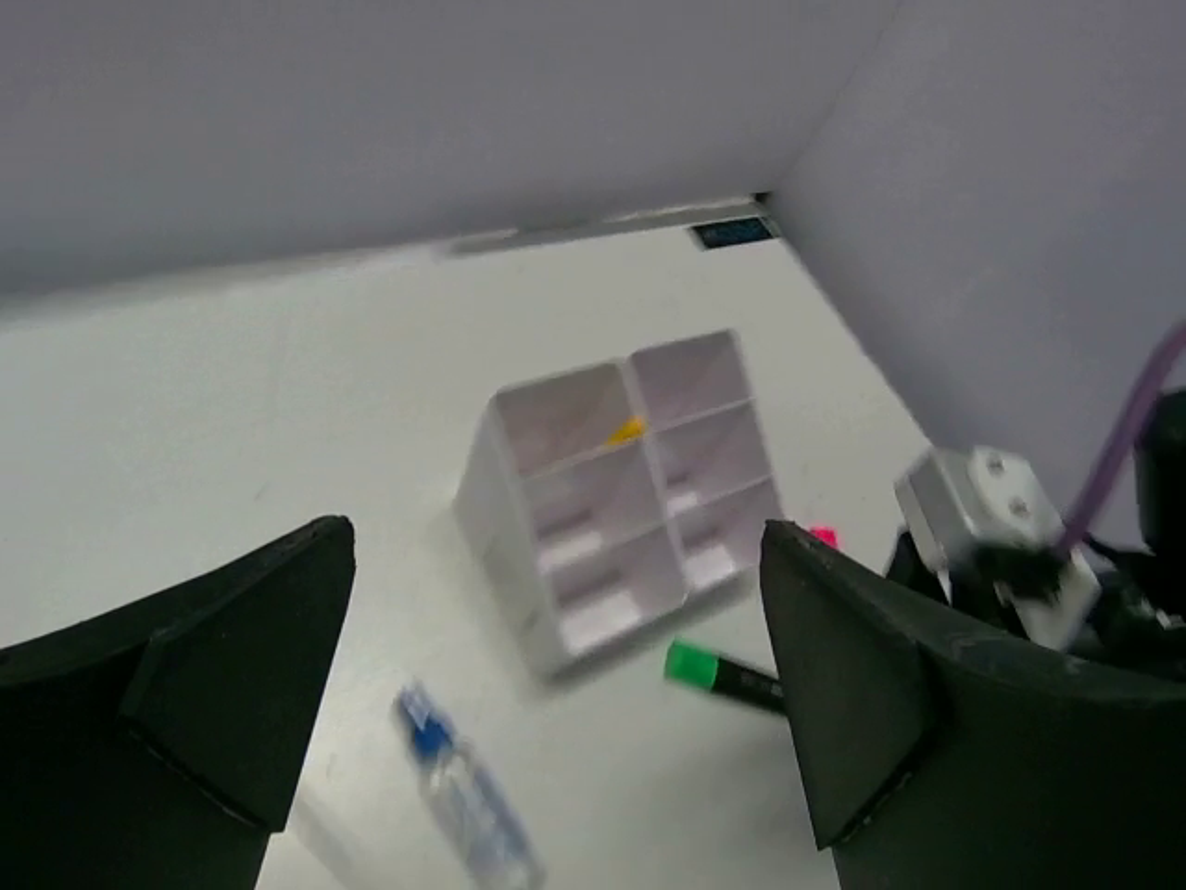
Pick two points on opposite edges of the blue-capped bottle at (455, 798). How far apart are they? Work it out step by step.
Actual size ≈ 3.8 cm
Opposite edges: (432, 813), (490, 777)
Size in pixels = √((490 - 432)² + (813 - 777)²) = 68 px
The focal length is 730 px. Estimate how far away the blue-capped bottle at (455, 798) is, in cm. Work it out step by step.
Depth = focal length · actual size / size in pixels = 730 · 3.8 / 68 = 40.8 cm
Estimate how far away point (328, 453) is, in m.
0.51
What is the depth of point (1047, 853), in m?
0.06
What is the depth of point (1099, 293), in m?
0.61
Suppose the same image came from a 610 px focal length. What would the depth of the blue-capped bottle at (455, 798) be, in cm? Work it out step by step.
Depth = focal length · actual size / size in pixels = 610 · 3.8 / 68 = 34.1 cm
